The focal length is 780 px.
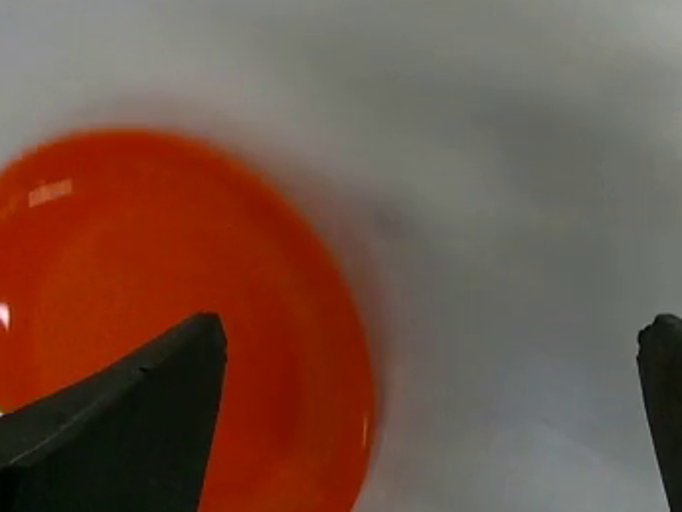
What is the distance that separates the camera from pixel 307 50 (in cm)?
22.5

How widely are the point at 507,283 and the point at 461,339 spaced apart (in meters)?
0.021

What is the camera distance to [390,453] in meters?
0.237

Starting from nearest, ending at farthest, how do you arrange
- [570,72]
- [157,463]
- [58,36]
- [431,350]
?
[157,463] → [570,72] → [431,350] → [58,36]

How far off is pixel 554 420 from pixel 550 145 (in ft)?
0.254

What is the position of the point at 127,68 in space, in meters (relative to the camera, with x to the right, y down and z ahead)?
(-0.065, -0.058, 0.247)

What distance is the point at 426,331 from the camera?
0.226 meters

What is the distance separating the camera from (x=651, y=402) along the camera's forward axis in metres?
0.138

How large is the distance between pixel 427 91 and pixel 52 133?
0.125m

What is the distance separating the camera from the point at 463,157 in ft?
0.700

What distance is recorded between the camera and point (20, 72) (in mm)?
262

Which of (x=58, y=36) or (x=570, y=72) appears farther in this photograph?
(x=58, y=36)

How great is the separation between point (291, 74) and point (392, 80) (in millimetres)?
31

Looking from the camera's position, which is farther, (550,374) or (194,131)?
(194,131)

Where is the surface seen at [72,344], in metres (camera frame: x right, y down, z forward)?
(-0.086, 0.029, 0.268)

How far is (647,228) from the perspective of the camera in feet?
0.651

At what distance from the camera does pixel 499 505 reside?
0.227 meters

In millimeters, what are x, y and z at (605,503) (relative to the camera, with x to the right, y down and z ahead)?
(75, 70, 215)

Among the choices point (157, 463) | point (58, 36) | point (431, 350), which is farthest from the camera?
point (58, 36)

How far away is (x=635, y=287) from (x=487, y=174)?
1.99 inches

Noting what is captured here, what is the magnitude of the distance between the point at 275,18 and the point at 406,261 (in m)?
0.080

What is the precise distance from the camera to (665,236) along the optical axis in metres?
0.197
